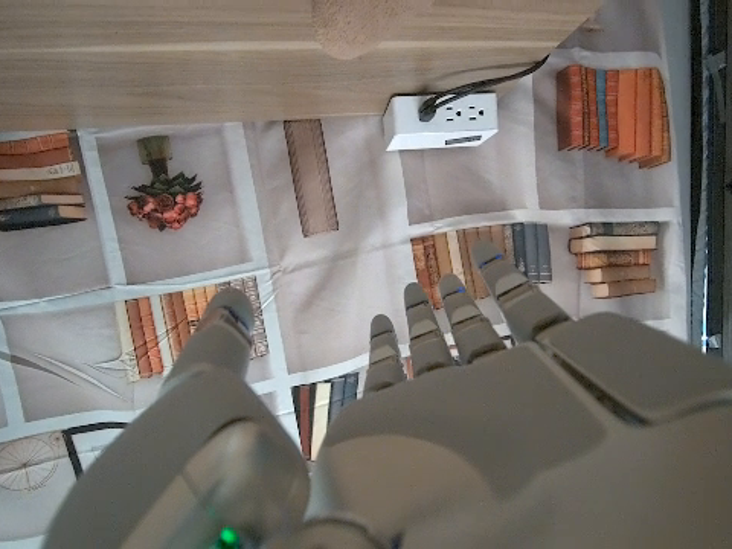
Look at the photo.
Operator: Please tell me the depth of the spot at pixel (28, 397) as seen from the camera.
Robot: Maybe 18.8 inches.
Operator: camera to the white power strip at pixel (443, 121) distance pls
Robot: The depth is 17.1 inches.
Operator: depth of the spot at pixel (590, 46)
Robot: The camera is 18.4 inches from the spot at pixel (590, 46).
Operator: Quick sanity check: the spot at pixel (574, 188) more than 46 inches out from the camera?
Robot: no
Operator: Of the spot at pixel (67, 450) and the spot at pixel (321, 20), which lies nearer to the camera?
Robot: The spot at pixel (321, 20) is nearer the lens.
